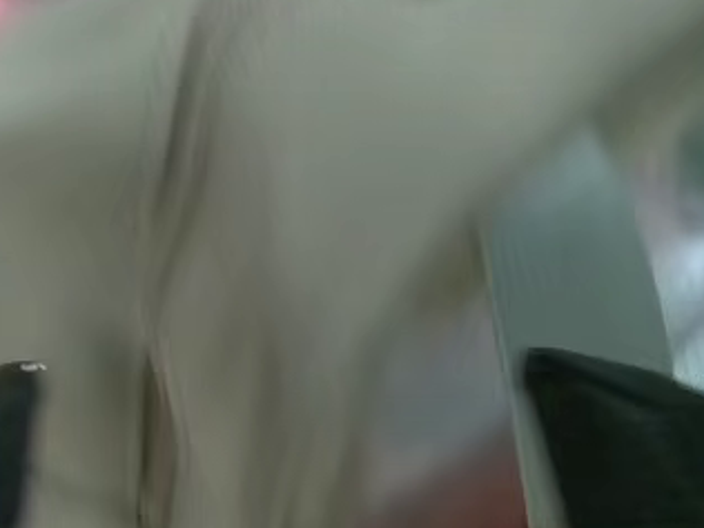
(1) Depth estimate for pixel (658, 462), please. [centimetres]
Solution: It's 8.0 centimetres away.
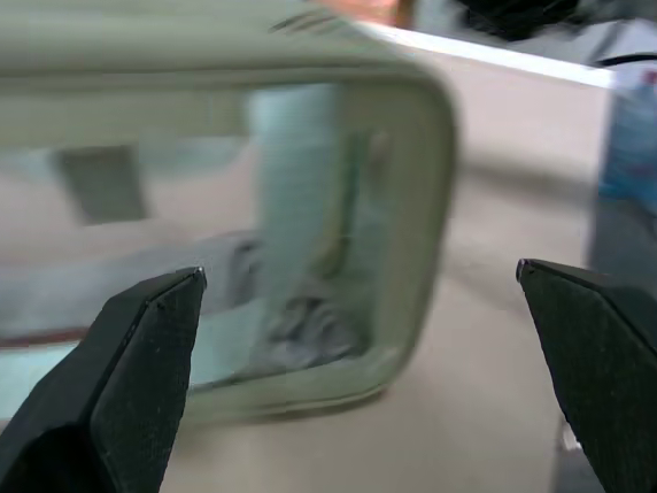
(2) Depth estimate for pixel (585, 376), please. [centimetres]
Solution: It's 7.8 centimetres away.
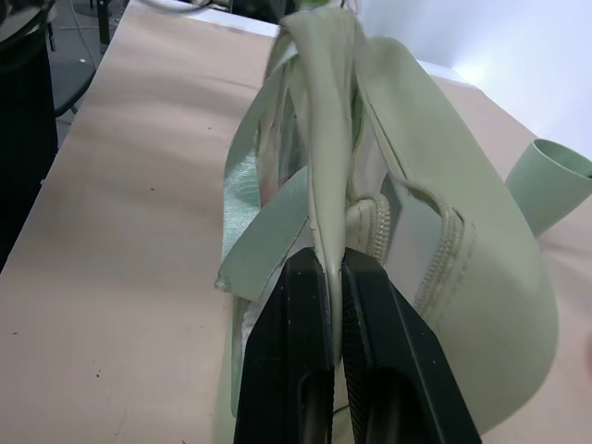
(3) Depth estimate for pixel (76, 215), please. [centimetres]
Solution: It's 25.7 centimetres away.
